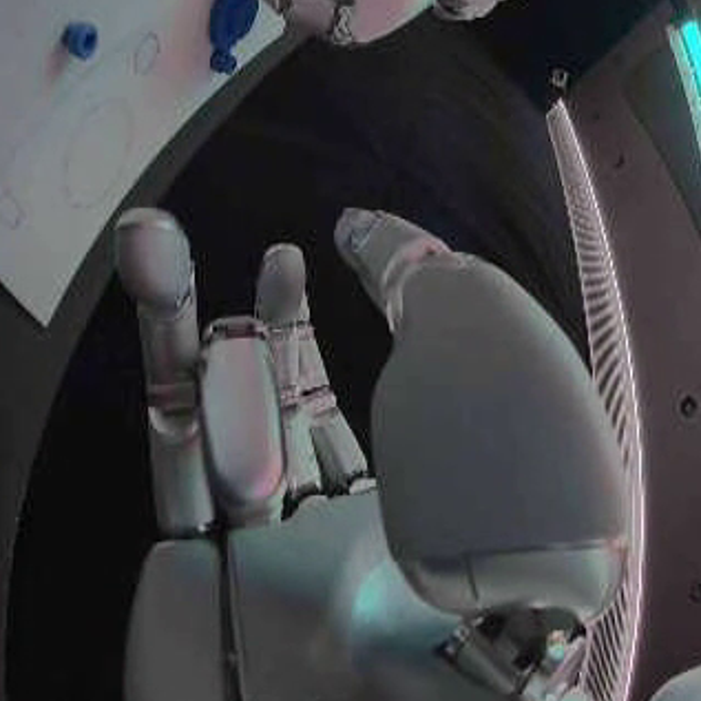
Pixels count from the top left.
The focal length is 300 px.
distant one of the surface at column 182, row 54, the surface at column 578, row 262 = the surface at column 578, row 262
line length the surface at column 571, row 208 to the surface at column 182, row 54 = 300 cm
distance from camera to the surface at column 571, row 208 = 210 cm
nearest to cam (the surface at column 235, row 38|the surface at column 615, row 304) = the surface at column 235, row 38
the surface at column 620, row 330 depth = 150 cm
